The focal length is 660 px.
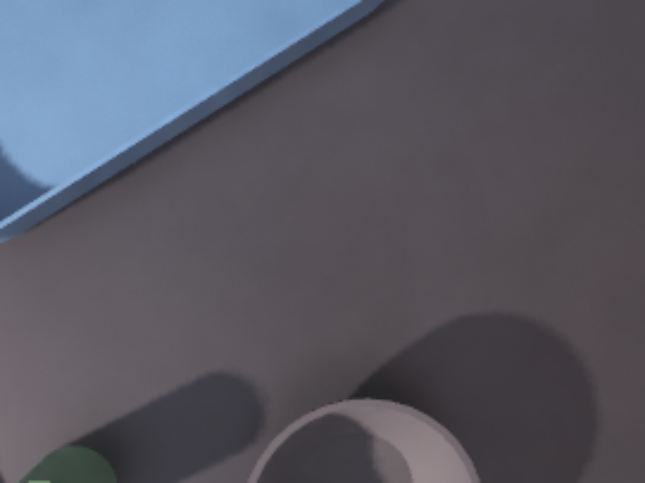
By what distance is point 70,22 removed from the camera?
26.8 centimetres

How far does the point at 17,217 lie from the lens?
0.246 metres

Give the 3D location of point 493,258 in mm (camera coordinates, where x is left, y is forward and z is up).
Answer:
(-73, 283, -7)

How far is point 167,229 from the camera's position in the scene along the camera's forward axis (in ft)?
0.907

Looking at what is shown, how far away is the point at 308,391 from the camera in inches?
11.04

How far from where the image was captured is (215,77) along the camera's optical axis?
0.888ft

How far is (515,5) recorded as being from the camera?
280mm

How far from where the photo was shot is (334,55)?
278mm

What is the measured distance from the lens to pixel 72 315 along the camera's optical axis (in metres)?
0.276

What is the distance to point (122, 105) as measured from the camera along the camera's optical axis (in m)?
0.269
